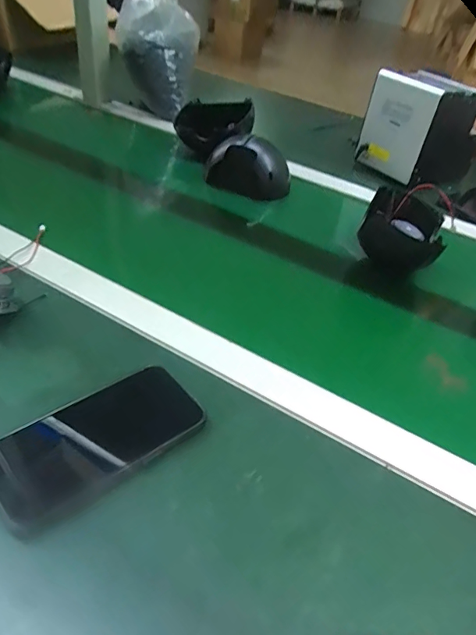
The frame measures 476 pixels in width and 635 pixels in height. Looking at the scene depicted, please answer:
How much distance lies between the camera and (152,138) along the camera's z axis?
3.288 feet

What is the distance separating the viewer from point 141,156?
106.0 centimetres

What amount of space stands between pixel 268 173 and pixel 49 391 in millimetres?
445

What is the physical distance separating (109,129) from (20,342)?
687 millimetres

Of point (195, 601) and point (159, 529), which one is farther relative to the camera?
point (159, 529)

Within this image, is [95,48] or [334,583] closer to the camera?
[334,583]

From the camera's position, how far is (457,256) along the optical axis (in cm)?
96.3

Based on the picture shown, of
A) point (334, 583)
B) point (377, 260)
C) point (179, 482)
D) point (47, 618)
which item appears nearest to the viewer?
point (47, 618)

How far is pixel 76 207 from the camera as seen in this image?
3.245ft

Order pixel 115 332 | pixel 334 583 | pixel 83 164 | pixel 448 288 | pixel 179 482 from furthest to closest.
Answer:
1. pixel 448 288
2. pixel 83 164
3. pixel 115 332
4. pixel 179 482
5. pixel 334 583

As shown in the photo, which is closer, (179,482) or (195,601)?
(195,601)

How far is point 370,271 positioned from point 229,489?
394mm

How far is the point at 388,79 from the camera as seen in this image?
0.729 metres

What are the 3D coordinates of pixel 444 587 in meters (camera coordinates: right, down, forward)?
(0.131, 0.171, 0.285)

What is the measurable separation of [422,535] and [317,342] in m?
0.356

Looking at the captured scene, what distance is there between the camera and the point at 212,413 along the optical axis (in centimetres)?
36.0

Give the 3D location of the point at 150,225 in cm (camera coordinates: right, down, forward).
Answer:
(-19.7, -20.8, 108.7)

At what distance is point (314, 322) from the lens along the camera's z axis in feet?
2.096

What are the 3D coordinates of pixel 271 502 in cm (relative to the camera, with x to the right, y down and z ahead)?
(2.3, 12.8, 31.8)

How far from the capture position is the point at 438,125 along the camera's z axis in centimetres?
71.8

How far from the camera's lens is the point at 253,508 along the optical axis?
31.3 cm

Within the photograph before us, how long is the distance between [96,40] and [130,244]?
0.425 m

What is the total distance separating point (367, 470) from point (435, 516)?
0.180 ft
